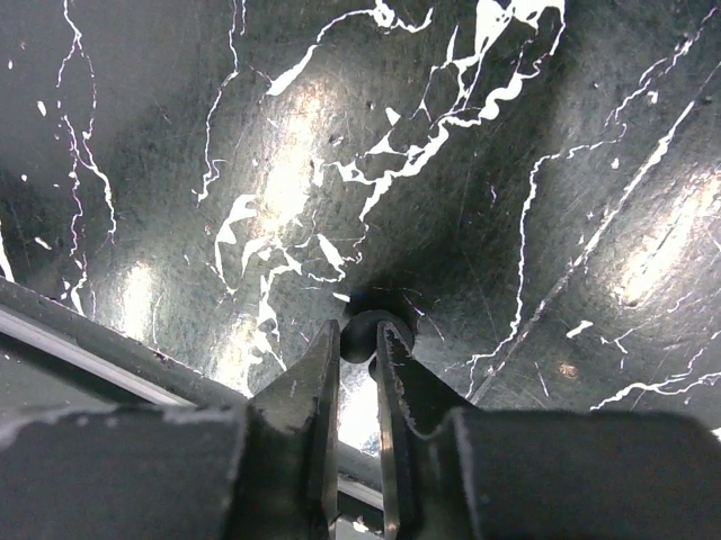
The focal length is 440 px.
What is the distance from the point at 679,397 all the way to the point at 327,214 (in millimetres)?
129

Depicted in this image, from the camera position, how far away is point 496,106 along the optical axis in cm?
11.8

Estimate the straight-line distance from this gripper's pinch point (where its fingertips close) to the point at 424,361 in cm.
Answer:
2.7

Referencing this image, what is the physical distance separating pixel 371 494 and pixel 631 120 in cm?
18.0

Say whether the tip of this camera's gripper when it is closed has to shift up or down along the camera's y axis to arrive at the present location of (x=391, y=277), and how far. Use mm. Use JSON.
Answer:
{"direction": "up", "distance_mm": 19}

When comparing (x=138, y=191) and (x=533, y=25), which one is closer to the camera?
(x=533, y=25)

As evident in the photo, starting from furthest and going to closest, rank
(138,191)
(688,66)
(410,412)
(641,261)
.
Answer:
(138,191)
(641,261)
(688,66)
(410,412)

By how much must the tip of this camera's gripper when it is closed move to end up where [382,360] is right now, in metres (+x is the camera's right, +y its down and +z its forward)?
(0.006, 0.003, -0.036)

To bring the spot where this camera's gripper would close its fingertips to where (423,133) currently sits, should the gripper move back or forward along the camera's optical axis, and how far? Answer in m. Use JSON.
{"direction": "back", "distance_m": 0.024}

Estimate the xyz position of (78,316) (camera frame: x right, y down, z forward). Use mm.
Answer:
(-125, 18, 190)

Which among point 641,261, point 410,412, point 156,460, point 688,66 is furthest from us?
point 641,261

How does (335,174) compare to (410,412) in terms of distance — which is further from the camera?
(335,174)

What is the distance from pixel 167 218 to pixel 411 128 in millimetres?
92

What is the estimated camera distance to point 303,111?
0.13 meters

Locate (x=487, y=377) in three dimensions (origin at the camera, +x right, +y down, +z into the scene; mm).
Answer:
(43, 36, 155)

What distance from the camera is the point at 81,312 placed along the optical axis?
185 millimetres

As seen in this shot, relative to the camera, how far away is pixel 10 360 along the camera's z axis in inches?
8.20

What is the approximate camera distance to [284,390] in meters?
0.09

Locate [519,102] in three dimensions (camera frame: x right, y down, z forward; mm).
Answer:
(41, -46, 117)

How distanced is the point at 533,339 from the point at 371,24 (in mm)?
107

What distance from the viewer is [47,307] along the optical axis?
7.57 inches

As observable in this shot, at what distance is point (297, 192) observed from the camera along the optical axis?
0.464ft

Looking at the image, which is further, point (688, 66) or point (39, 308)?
point (39, 308)

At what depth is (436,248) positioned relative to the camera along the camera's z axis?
0.14 meters

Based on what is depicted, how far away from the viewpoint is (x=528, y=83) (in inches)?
4.50

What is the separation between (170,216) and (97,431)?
0.14m
